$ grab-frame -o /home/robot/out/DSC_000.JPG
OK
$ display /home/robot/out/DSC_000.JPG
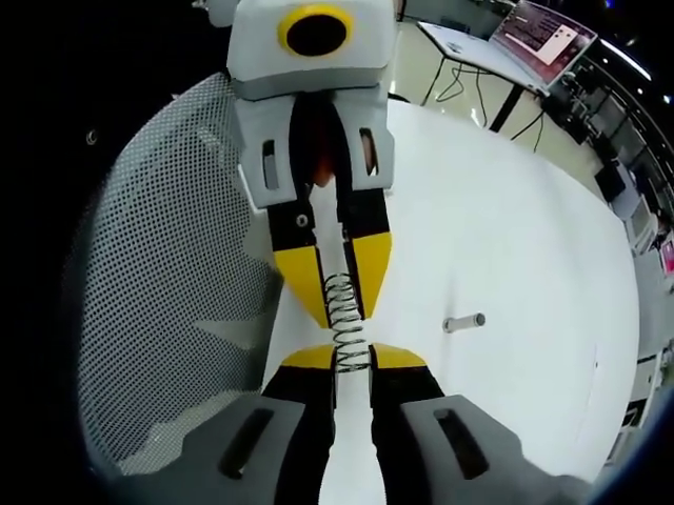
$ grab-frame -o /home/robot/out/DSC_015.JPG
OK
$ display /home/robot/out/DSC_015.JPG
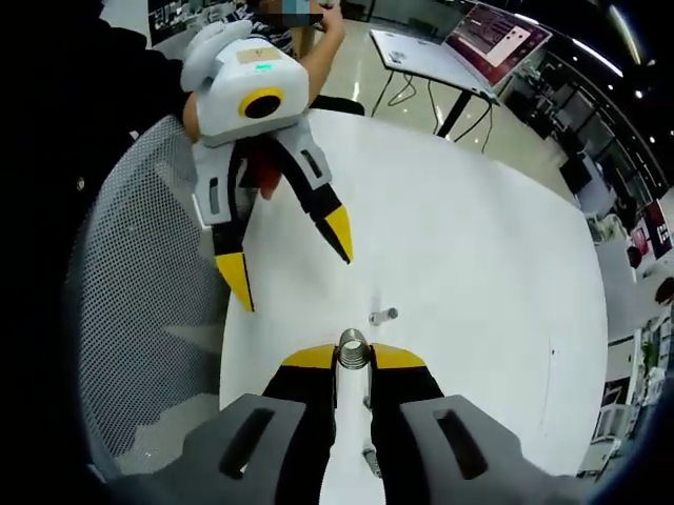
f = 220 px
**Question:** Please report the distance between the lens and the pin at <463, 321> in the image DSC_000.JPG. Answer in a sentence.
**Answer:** The pin at <463, 321> in the image DSC_000.JPG sits 174 millimeters from the camera.

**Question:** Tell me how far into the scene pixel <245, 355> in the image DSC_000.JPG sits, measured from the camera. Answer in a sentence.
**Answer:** Looking through the camera, pixel <245, 355> in the image DSC_000.JPG is about 200 millimeters away.

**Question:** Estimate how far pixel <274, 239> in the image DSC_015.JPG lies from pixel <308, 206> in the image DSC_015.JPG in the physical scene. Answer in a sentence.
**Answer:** From pixel <308, 206> in the image DSC_015.JPG to pixel <274, 239> in the image DSC_015.JPG it is 121 millimeters.

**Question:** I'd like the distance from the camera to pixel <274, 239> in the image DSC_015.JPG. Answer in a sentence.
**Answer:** The depth of pixel <274, 239> in the image DSC_015.JPG is 281 millimeters.

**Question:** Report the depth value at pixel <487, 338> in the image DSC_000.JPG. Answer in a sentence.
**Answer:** The z-distance from the camera to pixel <487, 338> in the image DSC_000.JPG is 204 millimeters.

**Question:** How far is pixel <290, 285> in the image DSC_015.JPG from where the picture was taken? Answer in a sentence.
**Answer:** Pixel <290, 285> in the image DSC_015.JPG sits 259 millimeters from the camera.

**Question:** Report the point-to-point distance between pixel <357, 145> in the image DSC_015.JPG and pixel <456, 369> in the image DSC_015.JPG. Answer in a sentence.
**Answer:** Taking depth into account, pixel <357, 145> in the image DSC_015.JPG and pixel <456, 369> in the image DSC_015.JPG are 400 millimeters apart.

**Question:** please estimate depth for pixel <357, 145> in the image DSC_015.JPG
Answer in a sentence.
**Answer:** From the lens, pixel <357, 145> in the image DSC_015.JPG is about 379 millimeters away.

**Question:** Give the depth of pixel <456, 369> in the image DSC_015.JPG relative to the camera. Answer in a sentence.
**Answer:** Pixel <456, 369> in the image DSC_015.JPG is at a depth of 244 millimeters.

